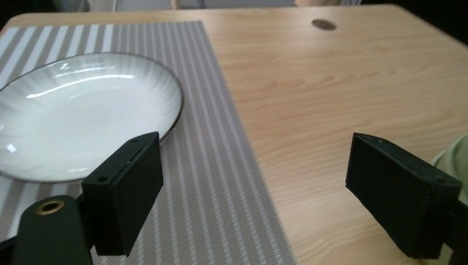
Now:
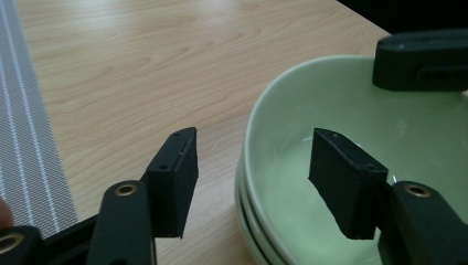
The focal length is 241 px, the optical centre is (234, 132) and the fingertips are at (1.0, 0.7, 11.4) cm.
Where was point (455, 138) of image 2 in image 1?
out of view
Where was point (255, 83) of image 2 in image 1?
[395, 116]
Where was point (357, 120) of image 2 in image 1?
out of view
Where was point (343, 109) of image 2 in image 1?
out of view
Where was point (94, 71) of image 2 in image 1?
[264, 83]
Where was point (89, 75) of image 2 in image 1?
[261, 86]
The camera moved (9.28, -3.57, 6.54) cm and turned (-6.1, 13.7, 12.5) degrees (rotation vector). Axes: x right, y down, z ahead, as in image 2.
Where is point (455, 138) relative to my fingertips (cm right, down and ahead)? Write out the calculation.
Same point in image 1: out of view, so can't triangulate
Depth ≈ 12.3 cm
Right of the camera = (x - centre x) · depth / focal length = (455 - 234) · 12.3 / 241 = 11.3 cm
Down from the camera = (y - centre y) · depth / focal length = (138 - 132) · 12.3 / 241 = 0.3 cm
From the fingertips = (right, down, depth) - fingertips = (11.3, 0.3, 12.3) - (1.0, 0.7, 11.4) = (10.3, -0.4, 0.9) cm
Between the fingers? no
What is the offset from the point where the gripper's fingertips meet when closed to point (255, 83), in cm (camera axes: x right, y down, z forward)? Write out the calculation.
Same point in image 1: (395, 116)
Lens distortion: small
Corrected for the turn = (395, 116) rotated by (6.1, -13.7, -12.5) degrees = (315, 68)
Disparity in x = 315 - 255 = 60 px
Pixels from centre = 315 - 234 = 81 px
Depth = (focal length · move right - pixels from centre · move ahead) / disparity = (241 · 9.28 - 81 · 6.54) / 60 = (2236.48 - 529.74) / 60 = 1706.74 / 60 = 28.4 cm
Right of the camera = (x - centre x) · depth / focal length = (255 - 234) · 28.4 / 241 = 2.5 cm
Down from the camera = (y - centre y) · depth / focal length = (83 - 132) · 28.4 / 241 = -5.8 cm
From the fingertips = (right, down, depth) - fingertips = (2.5, -5.8, 28.4) - (1.0, 0.7, 11.4) = (1.5, -6.5, 17.0) cm
Between the fingers? no
